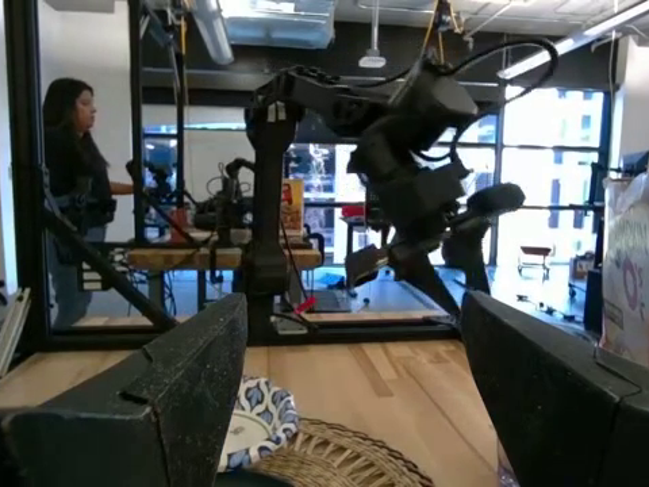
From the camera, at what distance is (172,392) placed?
0.206ft

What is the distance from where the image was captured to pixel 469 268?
0.401 meters

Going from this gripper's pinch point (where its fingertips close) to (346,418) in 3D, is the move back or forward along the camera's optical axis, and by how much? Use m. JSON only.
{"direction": "forward", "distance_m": 0.354}

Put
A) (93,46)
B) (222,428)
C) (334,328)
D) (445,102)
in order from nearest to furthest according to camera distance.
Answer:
1. (222,428)
2. (445,102)
3. (334,328)
4. (93,46)

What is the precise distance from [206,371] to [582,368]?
0.201 ft

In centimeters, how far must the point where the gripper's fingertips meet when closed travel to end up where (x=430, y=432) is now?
38.4

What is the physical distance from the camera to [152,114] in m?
3.376

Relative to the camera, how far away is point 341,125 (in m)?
0.489

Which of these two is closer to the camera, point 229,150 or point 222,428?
point 222,428

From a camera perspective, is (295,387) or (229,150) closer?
(295,387)

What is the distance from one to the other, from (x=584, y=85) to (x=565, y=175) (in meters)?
0.769

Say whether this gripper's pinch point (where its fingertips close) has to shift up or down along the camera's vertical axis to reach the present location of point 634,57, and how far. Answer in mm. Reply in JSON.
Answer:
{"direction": "up", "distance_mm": 1536}

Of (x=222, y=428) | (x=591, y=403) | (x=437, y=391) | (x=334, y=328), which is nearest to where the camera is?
(x=591, y=403)

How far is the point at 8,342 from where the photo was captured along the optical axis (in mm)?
665

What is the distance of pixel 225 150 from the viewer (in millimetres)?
3551

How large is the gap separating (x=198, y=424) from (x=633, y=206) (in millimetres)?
260

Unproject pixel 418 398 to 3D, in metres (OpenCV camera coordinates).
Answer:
(0.109, 0.180, 0.503)

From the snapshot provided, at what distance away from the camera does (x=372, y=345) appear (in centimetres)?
65.9

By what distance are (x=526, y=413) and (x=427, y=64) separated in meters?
0.364

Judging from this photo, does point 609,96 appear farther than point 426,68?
Yes

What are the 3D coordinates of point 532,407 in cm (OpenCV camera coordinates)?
(3.7, 2.9, 7.7)

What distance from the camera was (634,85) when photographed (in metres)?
3.512

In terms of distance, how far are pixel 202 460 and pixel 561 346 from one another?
0.214ft

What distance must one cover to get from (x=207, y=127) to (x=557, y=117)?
2944mm

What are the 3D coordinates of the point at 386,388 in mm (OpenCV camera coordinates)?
(74, 176, 525)

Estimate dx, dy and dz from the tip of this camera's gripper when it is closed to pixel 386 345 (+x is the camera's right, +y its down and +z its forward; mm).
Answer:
(83, 136, 549)

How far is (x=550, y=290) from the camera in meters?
3.446
